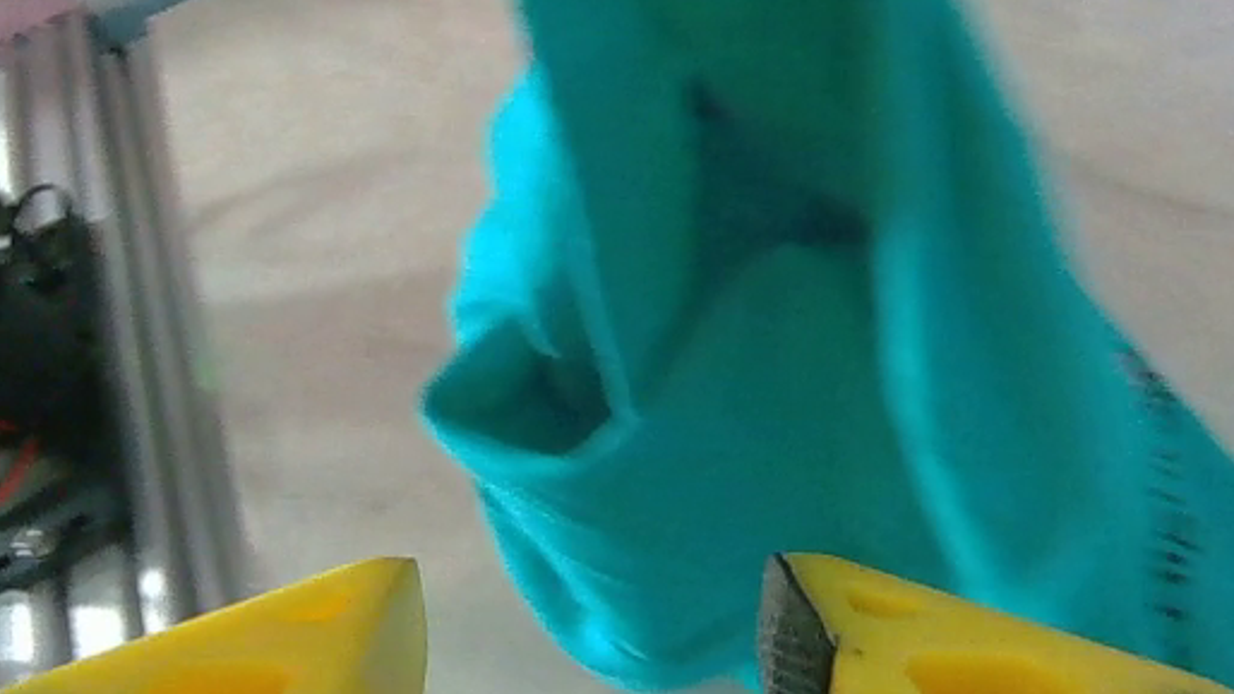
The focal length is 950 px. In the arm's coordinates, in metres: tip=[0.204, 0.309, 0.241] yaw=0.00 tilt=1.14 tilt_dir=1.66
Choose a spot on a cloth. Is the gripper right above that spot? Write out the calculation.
Cloth: pixel (769, 313)
Spot straight below the gripper: below the picture
Gap right in the picture ≈ 0.021 m
Gap up in the picture ≈ 0.036 m
Picture right, in the arm's axes = (cos(yaw), sin(yaw)) = (cos(0.00), sin(0.00)) = (1.000, 0.000)
Picture up, in the arm's axes = (-sin(yaw), cos(yaw)) = (0.000, 1.000)
Move = gap right × picture right + gap up × picture up = 0.021 × (1.000, 0.000) + 0.036 × (0.000, 1.000) = (0.021, 0.036) m
Target = tip + move = (0.204, 0.309) + (0.021, 0.036) = (0.225, 0.345) m
Length of the move = √(0.021² + 0.036²) = 0.042 m
Lined up (within 0.02 m)? 0.042 ≥ 0.02, so no
